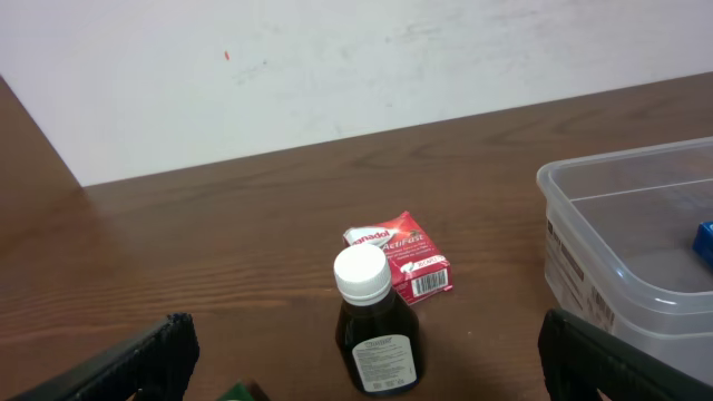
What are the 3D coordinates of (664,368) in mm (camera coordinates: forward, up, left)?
(63, -29, -54)

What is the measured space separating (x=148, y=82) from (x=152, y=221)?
0.23 metres

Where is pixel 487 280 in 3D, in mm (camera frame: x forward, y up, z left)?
(310, -68, -110)

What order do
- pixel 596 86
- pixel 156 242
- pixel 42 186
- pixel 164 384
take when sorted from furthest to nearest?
pixel 42 186 > pixel 596 86 > pixel 156 242 > pixel 164 384

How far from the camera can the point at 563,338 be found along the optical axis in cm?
8.4

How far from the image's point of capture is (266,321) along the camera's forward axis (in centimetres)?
31.9

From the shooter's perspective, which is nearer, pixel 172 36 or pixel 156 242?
pixel 156 242

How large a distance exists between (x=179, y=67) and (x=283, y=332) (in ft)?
1.49

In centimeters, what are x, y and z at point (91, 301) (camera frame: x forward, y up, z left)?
(38.9, -10.9, 29.0)

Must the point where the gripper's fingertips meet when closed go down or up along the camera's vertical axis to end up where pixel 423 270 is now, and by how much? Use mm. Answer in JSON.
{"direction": "down", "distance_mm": 22}

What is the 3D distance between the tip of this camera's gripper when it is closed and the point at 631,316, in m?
0.16

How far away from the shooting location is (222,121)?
602mm

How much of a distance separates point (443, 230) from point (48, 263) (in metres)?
0.51

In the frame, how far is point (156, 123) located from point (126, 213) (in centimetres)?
16.0

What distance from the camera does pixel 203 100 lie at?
0.58 meters

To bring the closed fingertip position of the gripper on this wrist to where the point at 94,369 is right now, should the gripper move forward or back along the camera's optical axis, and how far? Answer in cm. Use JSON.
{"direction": "back", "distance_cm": 3.2}

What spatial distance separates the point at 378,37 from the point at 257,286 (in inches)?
15.28

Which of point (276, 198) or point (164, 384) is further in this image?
point (276, 198)

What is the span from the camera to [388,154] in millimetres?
543

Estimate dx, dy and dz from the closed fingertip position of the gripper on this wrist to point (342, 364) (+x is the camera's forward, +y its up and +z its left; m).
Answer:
(0.175, -0.089, 0.011)

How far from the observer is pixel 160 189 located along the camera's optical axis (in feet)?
1.95

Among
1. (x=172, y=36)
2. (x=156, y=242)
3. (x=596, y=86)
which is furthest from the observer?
(x=596, y=86)

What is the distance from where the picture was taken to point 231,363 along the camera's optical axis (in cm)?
28.9

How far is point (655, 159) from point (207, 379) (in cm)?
36.7

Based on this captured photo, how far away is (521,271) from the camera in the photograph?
0.31m

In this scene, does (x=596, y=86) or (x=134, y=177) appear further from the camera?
(x=134, y=177)

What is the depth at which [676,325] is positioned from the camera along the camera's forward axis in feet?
0.54
